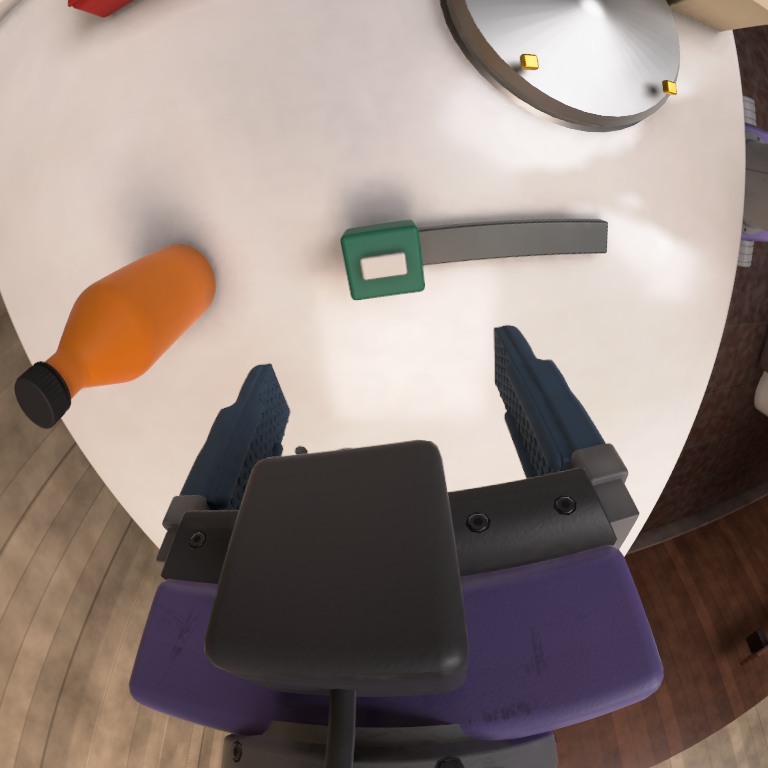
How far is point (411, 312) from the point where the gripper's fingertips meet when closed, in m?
0.178

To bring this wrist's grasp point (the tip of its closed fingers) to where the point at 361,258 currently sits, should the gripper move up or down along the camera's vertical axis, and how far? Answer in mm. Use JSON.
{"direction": "up", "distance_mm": 81}

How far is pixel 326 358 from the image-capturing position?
349 millimetres

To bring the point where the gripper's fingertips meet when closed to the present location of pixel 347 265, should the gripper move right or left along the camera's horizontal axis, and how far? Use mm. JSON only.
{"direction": "left", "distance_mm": 26}

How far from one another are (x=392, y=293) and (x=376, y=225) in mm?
54

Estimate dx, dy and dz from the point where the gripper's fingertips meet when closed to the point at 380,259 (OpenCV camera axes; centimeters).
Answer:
(-0.3, -7.9, 8.3)

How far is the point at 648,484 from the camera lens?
1.548 ft

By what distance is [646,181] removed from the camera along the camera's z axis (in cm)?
24.6

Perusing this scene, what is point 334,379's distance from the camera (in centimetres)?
36.2

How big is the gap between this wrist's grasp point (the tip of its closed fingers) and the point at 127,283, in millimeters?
183

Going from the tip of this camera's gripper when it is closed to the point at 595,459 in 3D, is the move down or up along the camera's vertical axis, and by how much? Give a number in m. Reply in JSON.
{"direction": "down", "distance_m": 0.024}

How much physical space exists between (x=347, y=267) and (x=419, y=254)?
0.051 metres

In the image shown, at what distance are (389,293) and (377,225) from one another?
53mm

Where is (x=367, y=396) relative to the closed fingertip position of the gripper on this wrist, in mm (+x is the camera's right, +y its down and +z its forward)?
(-17, 18, 215)

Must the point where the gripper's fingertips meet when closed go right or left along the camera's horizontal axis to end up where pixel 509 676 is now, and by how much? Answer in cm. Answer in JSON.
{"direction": "right", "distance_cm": 1.8}

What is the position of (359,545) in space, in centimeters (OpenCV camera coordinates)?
(-0.3, 2.0, 4.2)

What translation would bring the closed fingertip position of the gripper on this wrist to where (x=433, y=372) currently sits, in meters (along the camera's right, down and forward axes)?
(0.048, -0.006, 0.200)

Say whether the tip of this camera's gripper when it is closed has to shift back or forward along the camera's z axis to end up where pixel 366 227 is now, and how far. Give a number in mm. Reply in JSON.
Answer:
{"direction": "forward", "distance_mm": 97}

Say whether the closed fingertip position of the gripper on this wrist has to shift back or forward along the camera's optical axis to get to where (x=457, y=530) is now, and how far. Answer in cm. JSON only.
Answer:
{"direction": "back", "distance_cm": 9.4}

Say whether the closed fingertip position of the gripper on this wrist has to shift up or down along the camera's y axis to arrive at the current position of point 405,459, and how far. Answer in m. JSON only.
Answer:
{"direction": "down", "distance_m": 0.016}
